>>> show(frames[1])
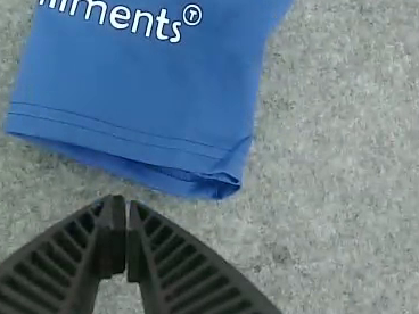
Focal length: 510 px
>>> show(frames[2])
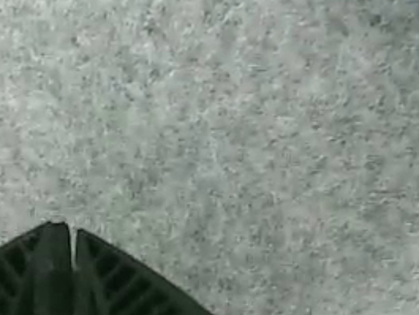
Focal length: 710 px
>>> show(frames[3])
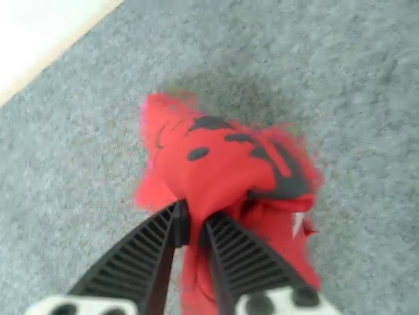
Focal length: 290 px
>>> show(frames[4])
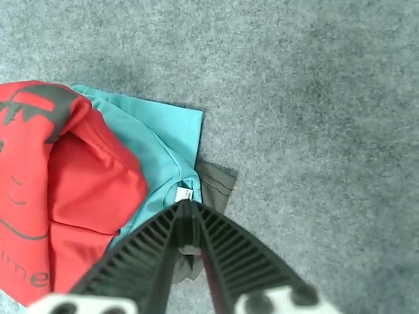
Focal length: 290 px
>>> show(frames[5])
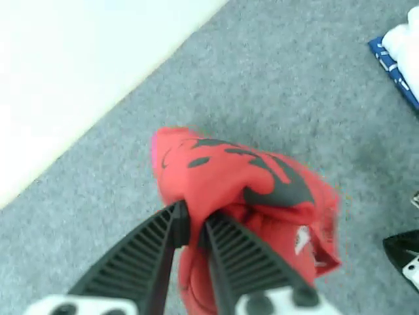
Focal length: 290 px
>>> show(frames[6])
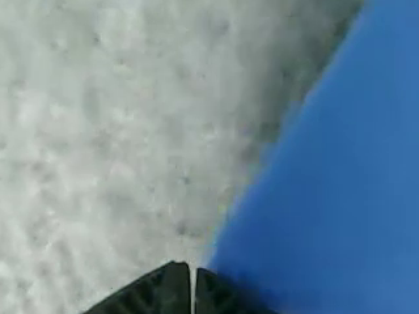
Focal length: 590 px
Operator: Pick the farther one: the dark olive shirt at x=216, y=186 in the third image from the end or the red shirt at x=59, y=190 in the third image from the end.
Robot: the dark olive shirt
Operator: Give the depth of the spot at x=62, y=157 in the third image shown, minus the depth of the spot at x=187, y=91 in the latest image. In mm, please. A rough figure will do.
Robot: 193 millimetres
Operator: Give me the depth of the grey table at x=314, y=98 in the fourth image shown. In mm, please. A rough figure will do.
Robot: 253 millimetres
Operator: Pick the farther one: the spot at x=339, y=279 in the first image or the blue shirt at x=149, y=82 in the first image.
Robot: the spot at x=339, y=279 in the first image
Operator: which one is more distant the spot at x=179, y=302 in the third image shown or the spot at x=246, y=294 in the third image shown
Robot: the spot at x=179, y=302 in the third image shown
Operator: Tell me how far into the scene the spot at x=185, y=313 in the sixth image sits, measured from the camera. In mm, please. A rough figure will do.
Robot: 122 millimetres
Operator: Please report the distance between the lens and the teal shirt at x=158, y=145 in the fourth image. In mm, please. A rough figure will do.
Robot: 246 millimetres
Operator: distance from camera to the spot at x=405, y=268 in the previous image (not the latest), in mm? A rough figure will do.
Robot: 273 millimetres
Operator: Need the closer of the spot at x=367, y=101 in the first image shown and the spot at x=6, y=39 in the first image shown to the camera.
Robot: the spot at x=6, y=39 in the first image shown
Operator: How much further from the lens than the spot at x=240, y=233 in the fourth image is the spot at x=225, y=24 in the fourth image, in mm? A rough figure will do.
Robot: 159 millimetres
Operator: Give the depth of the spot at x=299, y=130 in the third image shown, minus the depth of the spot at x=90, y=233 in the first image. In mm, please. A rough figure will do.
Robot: 157 millimetres
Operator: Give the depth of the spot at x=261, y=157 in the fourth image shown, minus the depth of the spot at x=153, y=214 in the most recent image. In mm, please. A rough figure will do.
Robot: 113 millimetres
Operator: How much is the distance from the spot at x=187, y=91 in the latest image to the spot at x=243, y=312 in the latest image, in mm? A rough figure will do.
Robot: 47 millimetres
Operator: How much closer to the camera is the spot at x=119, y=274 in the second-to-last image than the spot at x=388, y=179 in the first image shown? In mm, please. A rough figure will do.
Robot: 280 millimetres
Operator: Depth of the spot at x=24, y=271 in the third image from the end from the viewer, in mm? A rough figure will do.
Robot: 197 millimetres
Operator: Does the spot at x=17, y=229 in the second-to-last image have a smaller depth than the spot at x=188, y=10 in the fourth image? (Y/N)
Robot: N
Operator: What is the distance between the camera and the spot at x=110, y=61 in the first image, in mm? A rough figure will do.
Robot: 272 millimetres
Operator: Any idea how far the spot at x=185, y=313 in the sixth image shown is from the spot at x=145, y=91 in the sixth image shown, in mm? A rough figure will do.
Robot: 48 millimetres
